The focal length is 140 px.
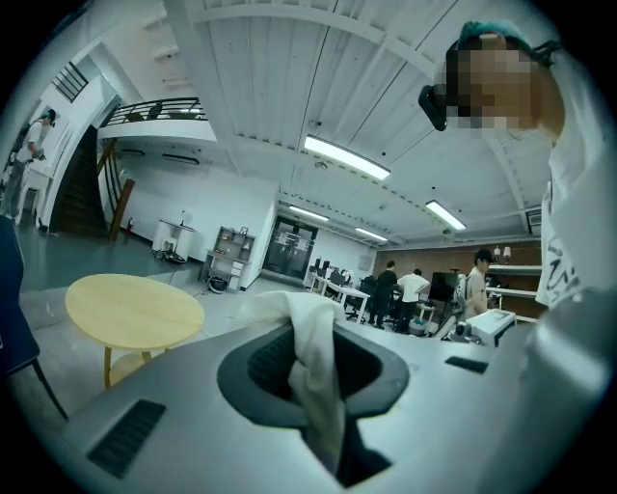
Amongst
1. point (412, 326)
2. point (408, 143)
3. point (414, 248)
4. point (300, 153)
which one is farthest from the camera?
point (414, 248)

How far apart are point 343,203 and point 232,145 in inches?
116.02

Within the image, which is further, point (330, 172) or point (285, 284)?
point (285, 284)

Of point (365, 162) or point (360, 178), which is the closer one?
point (365, 162)

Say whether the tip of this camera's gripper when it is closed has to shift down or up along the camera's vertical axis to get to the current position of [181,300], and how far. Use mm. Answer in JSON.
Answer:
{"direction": "down", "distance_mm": 213}

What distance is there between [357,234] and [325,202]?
1556 mm

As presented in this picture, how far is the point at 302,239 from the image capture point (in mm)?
4895

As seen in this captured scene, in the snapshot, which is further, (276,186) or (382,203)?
(276,186)

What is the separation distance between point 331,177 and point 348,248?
2658 mm

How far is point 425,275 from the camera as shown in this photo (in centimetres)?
366.9

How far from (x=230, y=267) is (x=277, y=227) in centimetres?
220.7

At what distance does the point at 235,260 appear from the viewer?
2.893 meters

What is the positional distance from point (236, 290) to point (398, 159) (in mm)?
3892

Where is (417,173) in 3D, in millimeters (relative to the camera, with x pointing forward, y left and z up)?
(1863, -1794, 1187)

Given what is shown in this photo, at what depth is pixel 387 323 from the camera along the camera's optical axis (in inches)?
136.26

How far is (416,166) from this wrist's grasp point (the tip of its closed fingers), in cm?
267.1

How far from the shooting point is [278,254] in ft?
15.692

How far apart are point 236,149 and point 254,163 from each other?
2.069 ft

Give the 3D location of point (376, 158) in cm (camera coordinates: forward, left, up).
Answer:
(195.0, -109.3, 138.0)

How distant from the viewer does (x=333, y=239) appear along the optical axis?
15.510 feet

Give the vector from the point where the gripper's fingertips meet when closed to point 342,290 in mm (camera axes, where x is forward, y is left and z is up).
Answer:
(2620, -696, -814)

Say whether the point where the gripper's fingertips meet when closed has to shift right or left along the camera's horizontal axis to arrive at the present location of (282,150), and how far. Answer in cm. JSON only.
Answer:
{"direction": "left", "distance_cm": 42.7}

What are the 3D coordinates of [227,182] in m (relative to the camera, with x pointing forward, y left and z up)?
(3.241, 2.013, 1.616)

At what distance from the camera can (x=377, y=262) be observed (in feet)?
15.647

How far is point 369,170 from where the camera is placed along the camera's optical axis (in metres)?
1.723

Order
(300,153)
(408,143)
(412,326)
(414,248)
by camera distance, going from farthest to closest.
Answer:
(414,248) → (412,326) → (300,153) → (408,143)

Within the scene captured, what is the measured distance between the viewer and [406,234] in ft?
13.862
